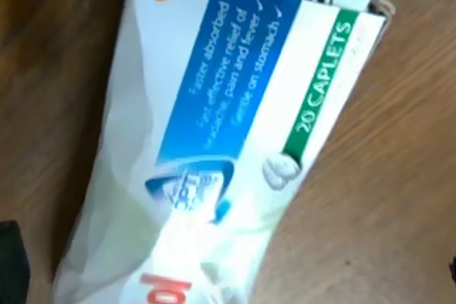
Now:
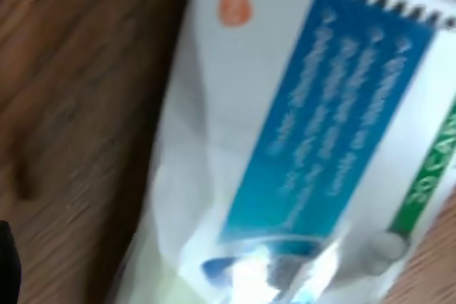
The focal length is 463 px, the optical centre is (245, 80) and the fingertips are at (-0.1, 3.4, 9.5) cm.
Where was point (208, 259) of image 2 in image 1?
[150, 178]
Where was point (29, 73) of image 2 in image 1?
[0, 45]
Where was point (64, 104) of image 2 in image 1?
[30, 73]
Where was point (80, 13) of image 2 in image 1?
out of view
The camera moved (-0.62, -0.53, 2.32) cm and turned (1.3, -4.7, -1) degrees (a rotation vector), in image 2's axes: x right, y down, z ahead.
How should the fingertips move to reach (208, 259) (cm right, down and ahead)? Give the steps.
In image 1: (150, 178)
Lens distortion: small
Without the rotation = (150, 178) rotated by (-1.3, 4.7, 1) degrees = (187, 186)
Shift in y = 186 - 259 = -73 px
Pixels from centre = 186 - 80 = 106 px
Depth = (focal length * move down - pixels from centre * move ahead) / shift = (463 * (-0.53) - 106 * 2.32) / (-73) = (-245.39 - 245.92) / (-73) = -491.31 / (-73) = 6.7 cm
Right of the camera = (x - centre x) * depth / focal length = (208 - 245) * 6.7 / 463 = -0.5 cm
Down from the camera = (y - centre y) * depth / focal length = (259 - 80) * 6.7 / 463 = 2.6 cm
From the fingertips = (right, down, depth) - fingertips = (-0.5, 2.6, 6.7) - (-0.1, 3.4, 9.5) = (-0.4, -0.8, -2.8) cm
Is that point where the fingertips would close? no
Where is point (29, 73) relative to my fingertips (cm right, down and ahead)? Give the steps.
In image 1: (0, 45)
Lens distortion: small
Without the rotation = (0, 45) rotated by (-1.3, 4.7, 1) degrees = (48, 53)
Shift in y = 53 - 73 = -20 px
Pixels from centre = 53 - 80 = -27 px
Depth = (focal length * move down - pixels from centre * move ahead) / shift = (463 * (-0.53) - (-27) * 2.32) / (-20) = (-245.39 - (-62.64)) / (-20) = -182.75 / (-20) = 9.1 cm
Right of the camera = (x - centre x) * depth / focal length = (29 - 245) * 9.1 / 463 = -4.2 cm
Down from the camera = (y - centre y) * depth / focal length = (73 - 80) * 9.1 / 463 = -0.1 cm
From the fingertips = (right, down, depth) - fingertips = (-4.2, -0.1, 9.1) - (-0.1, 3.4, 9.5) = (-4.1, -3.5, -0.4) cm
Is that point where the fingertips would close? no
